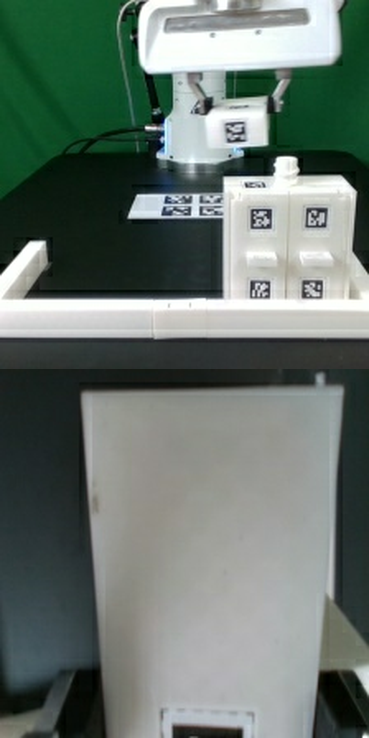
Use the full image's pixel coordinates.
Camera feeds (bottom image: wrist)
How much distance separates the camera from the spot at pixel column 106, row 569 (centimetres)? Answer in a sentence.
Answer:
Seen from the camera, the spot at pixel column 106, row 569 lies at a depth of 7.0 cm.
Of the two, the spot at pixel column 66, row 465 and the panel seen at column 202, row 551, which one is farther back? Answer in a sentence.
Answer:
Comparing the spot at pixel column 66, row 465 with the panel seen at column 202, row 551, the object at greater depth is the spot at pixel column 66, row 465.
How far does the camera sit from the spot at pixel column 177, row 684 (centimetres)? Answer in a sentence.
Answer:
The spot at pixel column 177, row 684 lies at roughly 7.3 cm from the camera.
I need to know if the spot at pixel column 132, row 603 is closer than 10 cm to the camera. Yes or no?
Answer:
Yes
Work out how far the panel seen at column 202, row 551 is from the spot at pixel column 132, row 603. Use centimetres. Answer in a sentence.
Answer:
The distance separating the panel seen at column 202, row 551 and the spot at pixel column 132, row 603 is roughly 2.1 cm.
